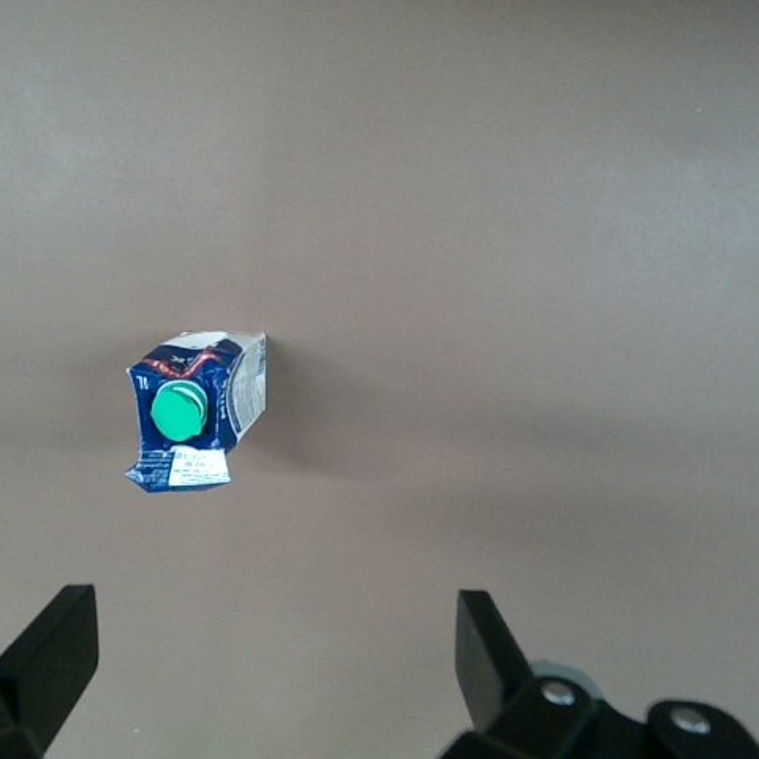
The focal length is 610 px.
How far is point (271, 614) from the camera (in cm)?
60.2
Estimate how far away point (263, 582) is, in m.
0.594
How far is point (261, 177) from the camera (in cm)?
51.5
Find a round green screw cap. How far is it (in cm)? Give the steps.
Position in the image: (181, 402)
Edge pixels: (178, 381), (178, 441)
Apparent size = 441 - 381 = 60 px
Actual size ≈ 3.5 cm
Distance = focal length · actual size / apparent size = 610 · 3.5 / 60 = 35.6 cm
